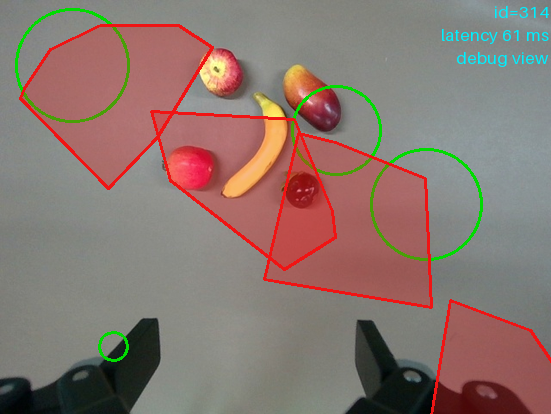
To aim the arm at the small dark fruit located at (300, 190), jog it 5cm to the right and 6cm up.
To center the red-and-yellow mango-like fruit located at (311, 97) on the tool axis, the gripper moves 6cm to the right and 21cm up.
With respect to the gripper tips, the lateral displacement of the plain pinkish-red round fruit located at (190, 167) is 13cm to the left.
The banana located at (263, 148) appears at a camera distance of 57cm.
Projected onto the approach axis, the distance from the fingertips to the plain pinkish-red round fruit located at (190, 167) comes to 39cm.
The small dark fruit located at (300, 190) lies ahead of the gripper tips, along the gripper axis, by 40cm.
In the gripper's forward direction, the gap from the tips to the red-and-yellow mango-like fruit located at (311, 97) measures 39cm.
